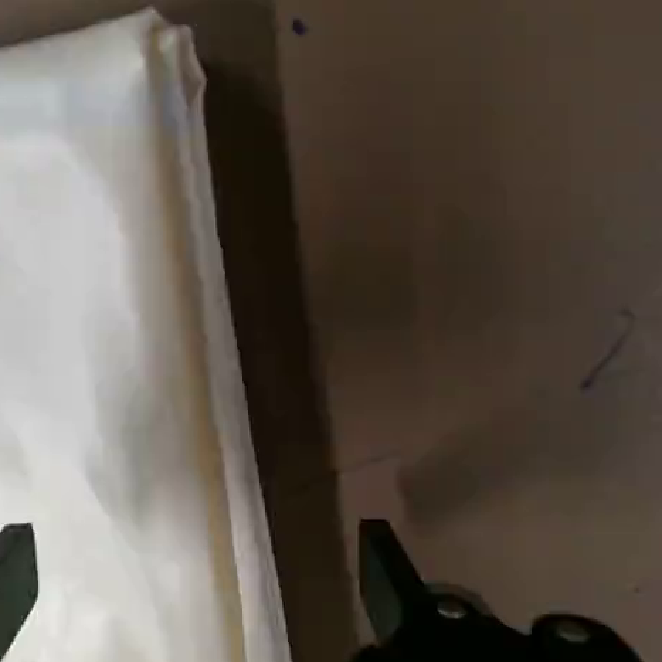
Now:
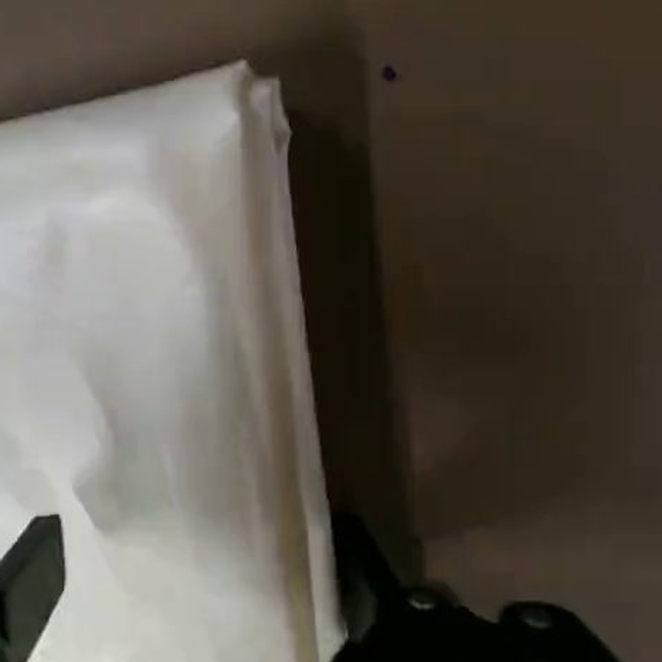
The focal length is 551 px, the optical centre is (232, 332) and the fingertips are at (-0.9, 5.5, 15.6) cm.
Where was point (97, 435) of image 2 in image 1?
[47, 388]
